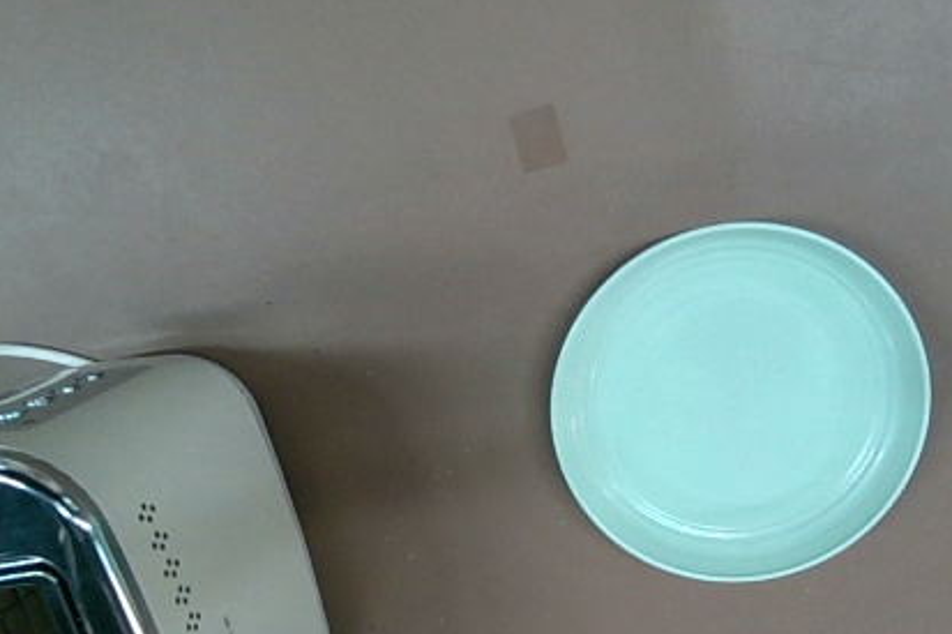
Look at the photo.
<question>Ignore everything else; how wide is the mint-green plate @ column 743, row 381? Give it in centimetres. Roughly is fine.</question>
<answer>My estimate is 20 cm.</answer>
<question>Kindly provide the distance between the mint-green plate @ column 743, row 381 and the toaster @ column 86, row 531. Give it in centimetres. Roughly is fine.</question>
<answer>About 32 cm, straight-line.</answer>
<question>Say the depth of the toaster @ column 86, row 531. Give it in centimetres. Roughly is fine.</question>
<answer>That's 34 cm.</answer>
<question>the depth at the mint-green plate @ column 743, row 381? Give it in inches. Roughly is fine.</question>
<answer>It's roughly 19 in from the lens.</answer>
